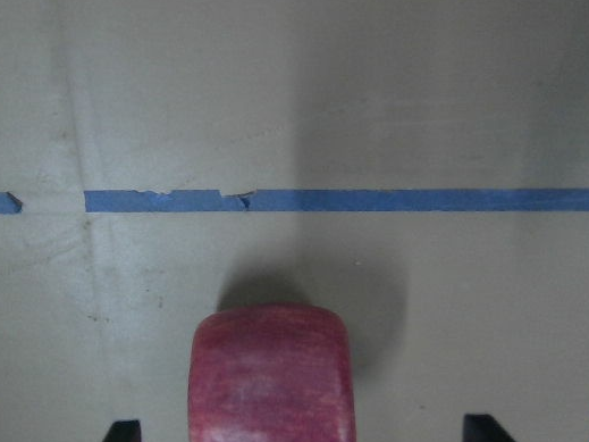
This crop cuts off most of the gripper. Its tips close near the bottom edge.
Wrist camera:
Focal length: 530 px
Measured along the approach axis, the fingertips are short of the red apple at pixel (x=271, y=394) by 3 centimetres.
